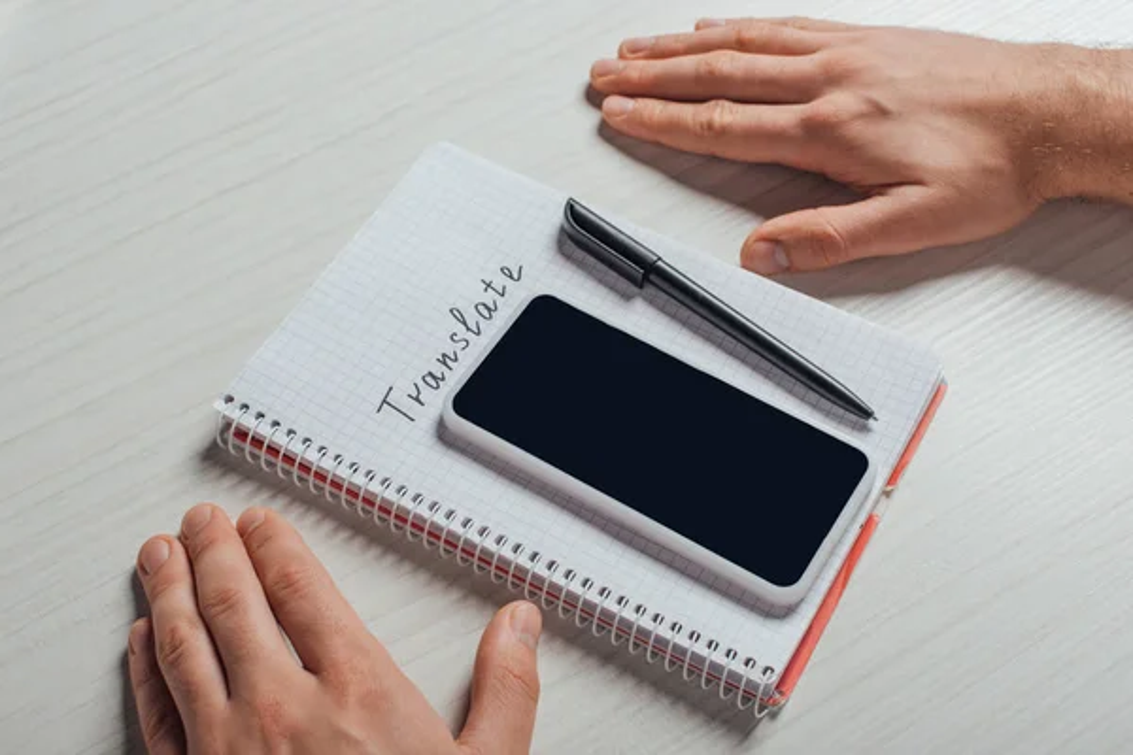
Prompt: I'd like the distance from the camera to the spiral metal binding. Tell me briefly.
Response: The distance from the camera to the spiral metal binding is 62.4 centimeters.

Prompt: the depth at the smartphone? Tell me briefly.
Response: The smartphone is at a depth of 62.9 centimeters.

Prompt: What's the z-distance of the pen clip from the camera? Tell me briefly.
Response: The estimated depth of the pen clip from the camera is 67.8 centimeters.

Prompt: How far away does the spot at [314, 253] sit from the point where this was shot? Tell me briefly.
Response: The depth of the spot at [314, 253] is 69.5 centimeters.

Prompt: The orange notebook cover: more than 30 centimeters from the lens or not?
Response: yes

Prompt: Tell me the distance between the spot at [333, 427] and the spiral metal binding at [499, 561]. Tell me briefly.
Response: The spot at [333, 427] and the spiral metal binding at [499, 561] are 7.5 centimeters apart.

